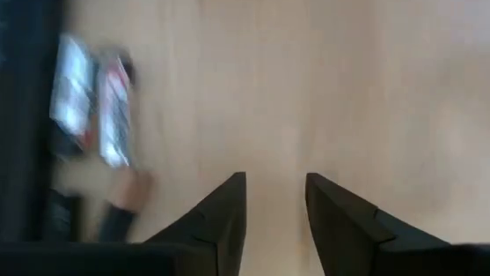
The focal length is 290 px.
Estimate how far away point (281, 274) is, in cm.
13.4
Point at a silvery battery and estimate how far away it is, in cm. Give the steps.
Pixel: (115, 65)
Opposite edges: (114, 48), (114, 167)
Span in pixels = 167 − 48 = 119 px
True span ≈ 5.5 cm
Depth = focal length × true span / span in pixels = 290 × 5.5 / 119 = 13.4 cm
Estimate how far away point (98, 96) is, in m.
0.126
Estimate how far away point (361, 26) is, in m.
0.155
